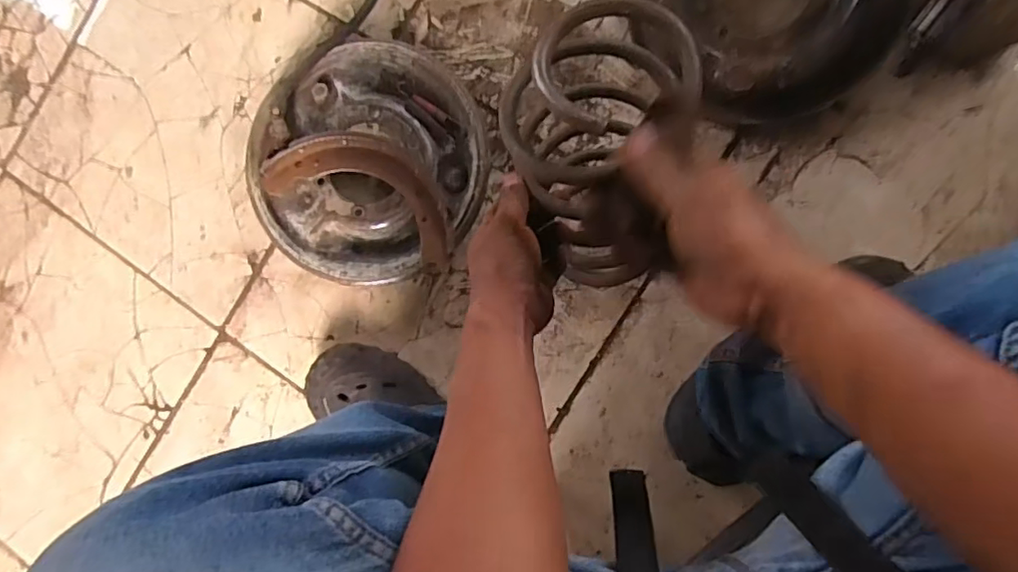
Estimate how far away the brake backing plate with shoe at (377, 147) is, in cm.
68.0
